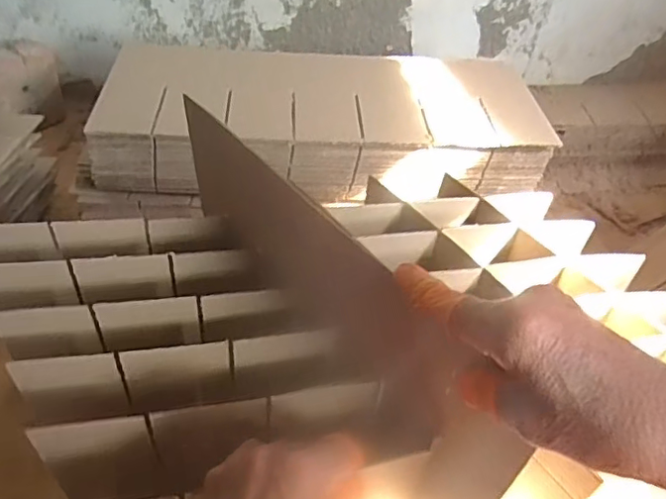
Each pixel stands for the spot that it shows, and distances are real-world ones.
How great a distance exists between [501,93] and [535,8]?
271mm

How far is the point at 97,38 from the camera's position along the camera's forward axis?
899 millimetres

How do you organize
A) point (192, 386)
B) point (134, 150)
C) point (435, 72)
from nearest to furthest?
point (192, 386), point (134, 150), point (435, 72)

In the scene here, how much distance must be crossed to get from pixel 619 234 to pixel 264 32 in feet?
2.03

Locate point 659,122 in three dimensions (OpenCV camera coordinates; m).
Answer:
(0.514, -0.201, 0.925)

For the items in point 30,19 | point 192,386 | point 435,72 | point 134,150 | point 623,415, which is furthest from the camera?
point 30,19

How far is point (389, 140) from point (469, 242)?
0.522 ft

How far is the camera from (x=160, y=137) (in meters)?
0.62

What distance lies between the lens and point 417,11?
89.9cm

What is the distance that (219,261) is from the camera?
47.1 centimetres

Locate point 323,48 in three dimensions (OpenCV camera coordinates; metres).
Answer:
(-0.016, -0.326, 0.934)

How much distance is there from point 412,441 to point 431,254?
0.19 m

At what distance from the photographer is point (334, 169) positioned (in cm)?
66.2

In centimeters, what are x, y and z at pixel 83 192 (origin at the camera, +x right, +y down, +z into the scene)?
(-30.1, -6.9, 68.9)

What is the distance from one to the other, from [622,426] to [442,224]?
35.3 cm

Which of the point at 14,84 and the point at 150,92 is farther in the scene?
the point at 14,84

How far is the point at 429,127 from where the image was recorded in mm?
652

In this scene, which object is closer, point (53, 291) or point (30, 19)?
point (53, 291)

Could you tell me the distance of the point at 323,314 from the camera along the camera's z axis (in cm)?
43.5

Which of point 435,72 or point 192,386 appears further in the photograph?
point 435,72

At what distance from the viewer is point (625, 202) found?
2.903 ft

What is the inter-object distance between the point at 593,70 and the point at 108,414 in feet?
3.02

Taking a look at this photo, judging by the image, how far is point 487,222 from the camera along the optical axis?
54.0 cm
